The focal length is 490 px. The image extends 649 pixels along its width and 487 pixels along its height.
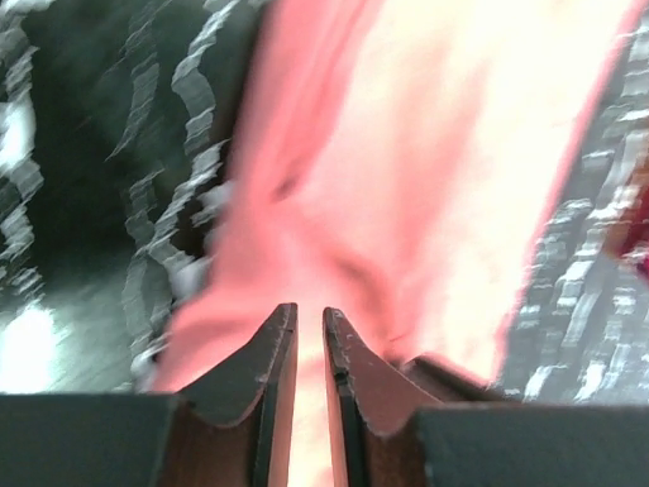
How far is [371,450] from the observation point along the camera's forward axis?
1.86 inches

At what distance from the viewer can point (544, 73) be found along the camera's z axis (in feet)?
0.86

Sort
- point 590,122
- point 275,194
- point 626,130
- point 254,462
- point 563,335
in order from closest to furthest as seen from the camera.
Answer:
point 254,462
point 275,194
point 590,122
point 626,130
point 563,335

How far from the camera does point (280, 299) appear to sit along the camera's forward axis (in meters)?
0.17

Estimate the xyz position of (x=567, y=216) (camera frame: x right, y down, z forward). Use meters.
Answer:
(0.162, -0.018, 0.331)

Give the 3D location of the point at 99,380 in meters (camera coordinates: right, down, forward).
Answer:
(-0.075, 0.046, 0.161)

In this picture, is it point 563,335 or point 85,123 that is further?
point 563,335

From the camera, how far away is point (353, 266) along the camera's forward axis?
0.18 m

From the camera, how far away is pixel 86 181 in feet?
0.46

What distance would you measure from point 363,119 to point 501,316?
192 millimetres

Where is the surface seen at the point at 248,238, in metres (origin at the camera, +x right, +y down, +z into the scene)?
(-0.024, -0.002, 0.157)

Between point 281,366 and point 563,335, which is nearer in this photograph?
point 281,366

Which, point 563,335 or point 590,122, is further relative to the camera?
point 563,335

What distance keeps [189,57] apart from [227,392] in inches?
4.26

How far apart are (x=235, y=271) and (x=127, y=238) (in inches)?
1.39

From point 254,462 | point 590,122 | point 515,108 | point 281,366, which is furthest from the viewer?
point 590,122

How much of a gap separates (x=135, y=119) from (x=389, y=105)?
8.6cm

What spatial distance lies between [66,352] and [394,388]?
0.12 meters

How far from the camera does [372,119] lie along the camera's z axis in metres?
0.17

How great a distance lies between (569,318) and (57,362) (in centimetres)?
36.6

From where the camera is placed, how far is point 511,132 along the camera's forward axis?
25.6cm

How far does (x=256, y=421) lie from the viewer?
0.229 ft

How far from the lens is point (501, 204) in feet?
0.89
